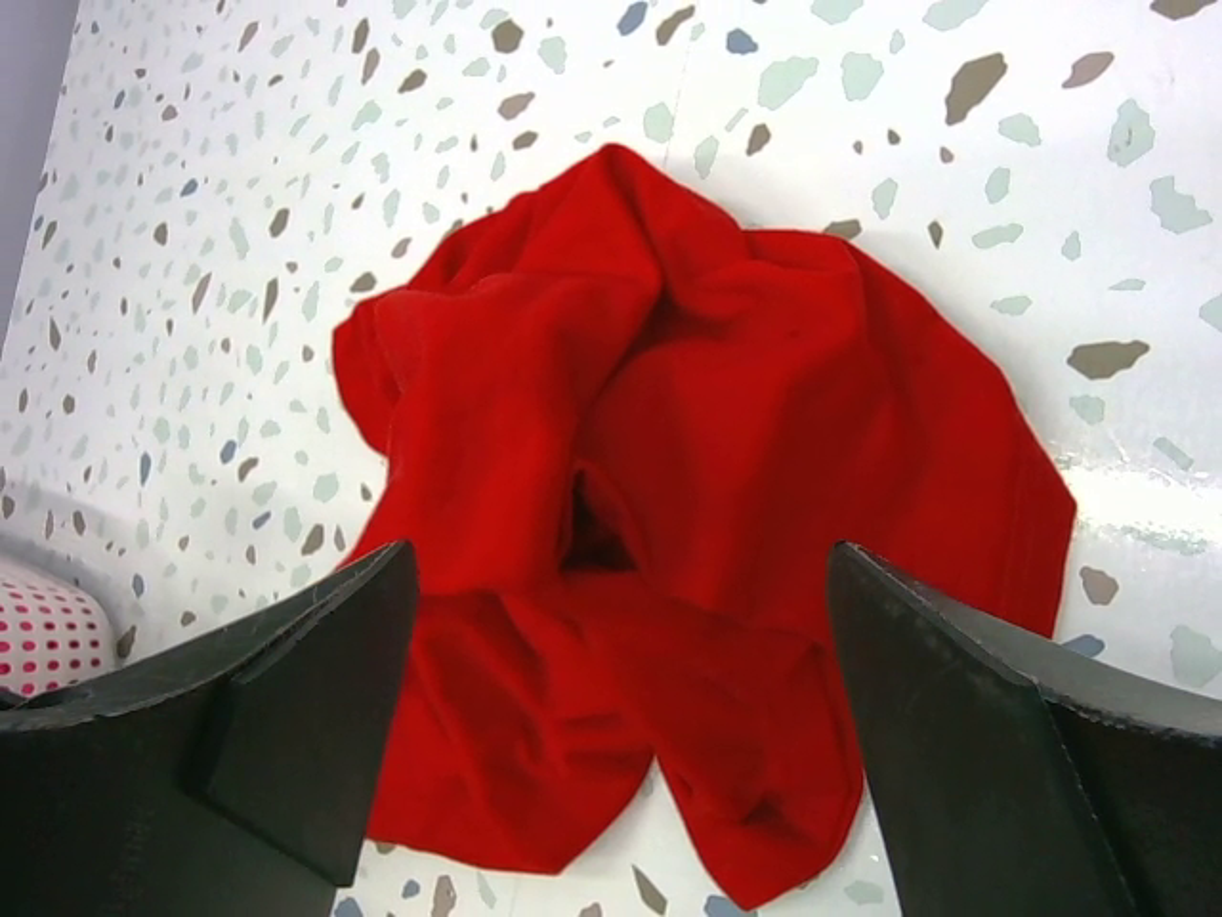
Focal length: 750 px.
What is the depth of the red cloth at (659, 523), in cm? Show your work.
Actual size ≈ 18.8 cm
Edges: (388, 481), (1059, 585)
Apparent size = √((1059 - 388)² + (585 - 481)²) = 679 px
Depth = focal length · actual size / apparent size = 750 · 18.8 / 679 = 20.8 cm
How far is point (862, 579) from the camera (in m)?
0.13
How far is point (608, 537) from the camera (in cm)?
20.2
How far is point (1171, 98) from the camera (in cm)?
21.4
